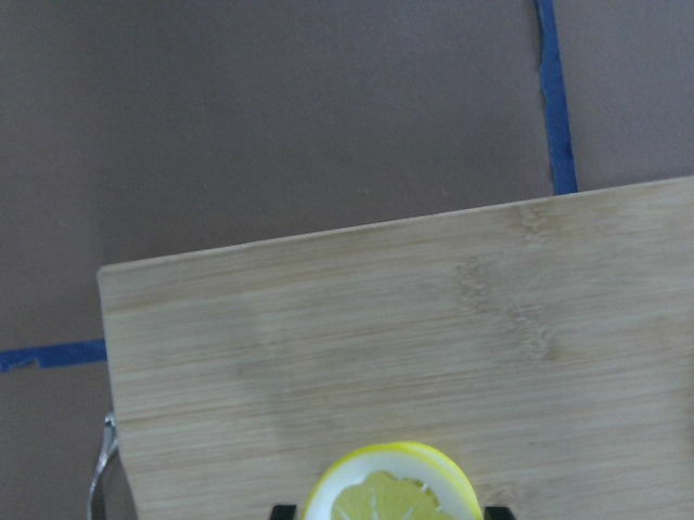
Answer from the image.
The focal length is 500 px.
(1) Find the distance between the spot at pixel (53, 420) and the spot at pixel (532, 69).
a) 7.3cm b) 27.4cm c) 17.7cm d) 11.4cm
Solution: b)
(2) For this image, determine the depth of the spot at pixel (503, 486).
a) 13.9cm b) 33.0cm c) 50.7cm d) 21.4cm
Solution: d)
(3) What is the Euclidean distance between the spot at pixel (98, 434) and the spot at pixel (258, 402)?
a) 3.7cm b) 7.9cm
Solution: b)
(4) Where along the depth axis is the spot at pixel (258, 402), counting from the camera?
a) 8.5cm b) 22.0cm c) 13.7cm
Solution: b)
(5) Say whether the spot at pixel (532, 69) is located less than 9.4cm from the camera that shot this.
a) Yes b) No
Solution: b)
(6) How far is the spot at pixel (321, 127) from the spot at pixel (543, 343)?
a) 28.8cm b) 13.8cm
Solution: b)
